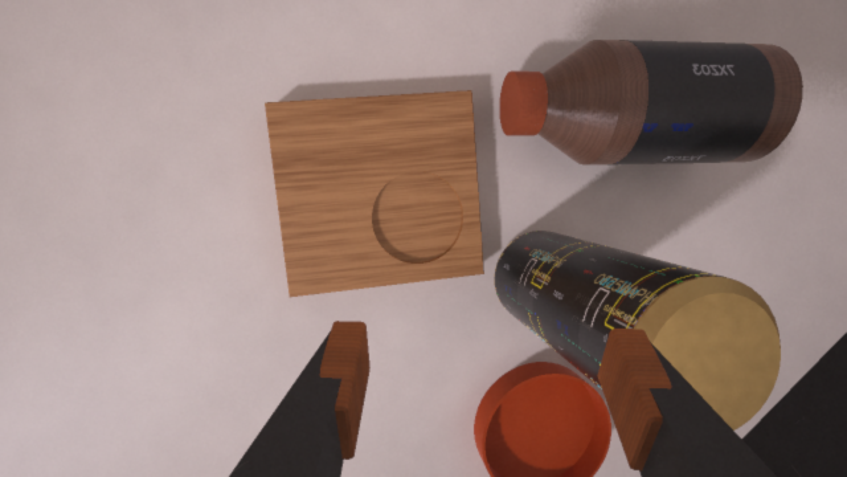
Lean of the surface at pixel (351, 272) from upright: 90 degrees
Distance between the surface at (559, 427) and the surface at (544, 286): 5.1 inches
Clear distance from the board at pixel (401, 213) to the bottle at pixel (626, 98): 0.6 inches
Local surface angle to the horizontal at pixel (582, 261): 90 degrees
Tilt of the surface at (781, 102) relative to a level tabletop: 7 degrees
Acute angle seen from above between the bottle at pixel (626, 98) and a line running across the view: 1 degree
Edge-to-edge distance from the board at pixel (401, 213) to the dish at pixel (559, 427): 2.6 inches
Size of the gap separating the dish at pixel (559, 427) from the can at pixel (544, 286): 1.0 inches
